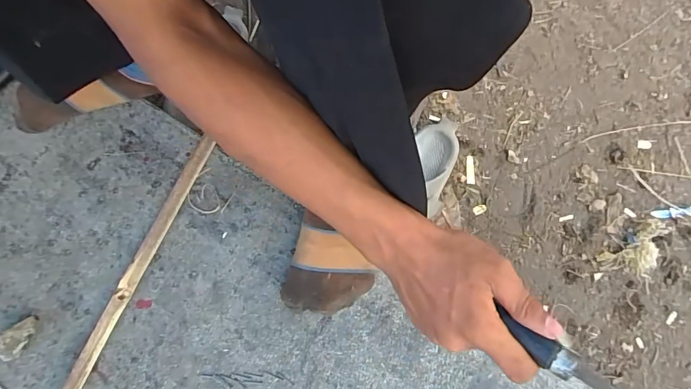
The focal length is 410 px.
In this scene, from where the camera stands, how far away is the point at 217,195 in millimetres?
518

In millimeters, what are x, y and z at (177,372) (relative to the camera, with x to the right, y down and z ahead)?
(-189, 200, 457)

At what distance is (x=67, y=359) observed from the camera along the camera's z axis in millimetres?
459

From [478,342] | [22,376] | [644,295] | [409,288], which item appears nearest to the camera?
[478,342]

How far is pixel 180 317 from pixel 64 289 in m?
0.143

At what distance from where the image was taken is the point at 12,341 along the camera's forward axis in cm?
44.6

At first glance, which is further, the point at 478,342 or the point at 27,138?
the point at 27,138

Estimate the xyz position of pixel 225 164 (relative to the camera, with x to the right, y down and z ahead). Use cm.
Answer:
(-15.4, -3.8, 53.3)

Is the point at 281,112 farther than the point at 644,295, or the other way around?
the point at 644,295

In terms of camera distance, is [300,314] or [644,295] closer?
[300,314]

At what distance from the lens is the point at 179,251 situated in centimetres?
49.9

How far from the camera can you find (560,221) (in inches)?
31.41

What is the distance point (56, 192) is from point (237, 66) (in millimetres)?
372

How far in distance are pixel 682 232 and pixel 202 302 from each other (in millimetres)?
872

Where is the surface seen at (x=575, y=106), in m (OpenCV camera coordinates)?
(0.479, -0.182, 0.866)

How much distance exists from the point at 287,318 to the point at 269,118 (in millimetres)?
271

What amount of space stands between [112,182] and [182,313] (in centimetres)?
19.1

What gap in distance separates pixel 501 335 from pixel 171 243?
391 mm

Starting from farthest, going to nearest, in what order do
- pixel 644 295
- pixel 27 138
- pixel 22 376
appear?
1. pixel 644 295
2. pixel 27 138
3. pixel 22 376

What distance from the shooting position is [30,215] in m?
0.510

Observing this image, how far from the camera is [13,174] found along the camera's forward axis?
526mm

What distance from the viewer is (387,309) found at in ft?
1.579

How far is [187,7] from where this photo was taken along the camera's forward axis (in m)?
0.283
